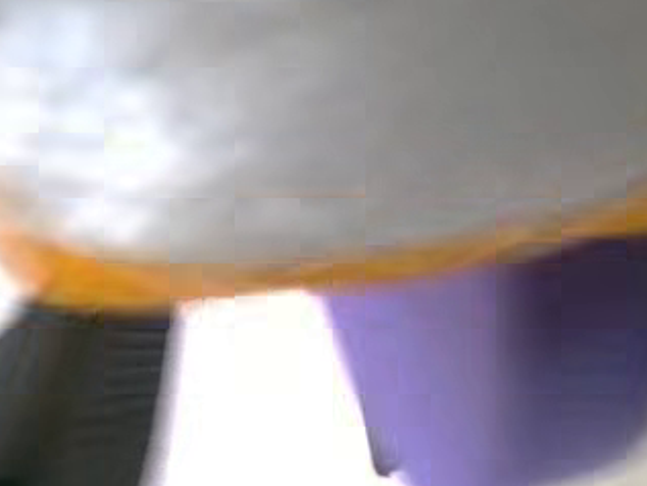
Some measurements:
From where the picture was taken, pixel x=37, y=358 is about 0.071 m away.
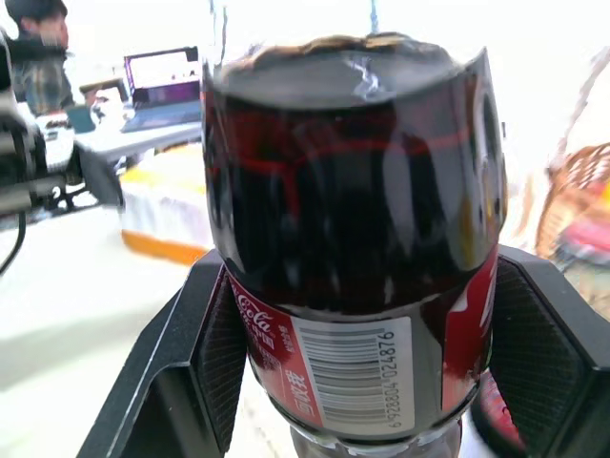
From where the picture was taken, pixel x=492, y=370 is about 0.076 m away.
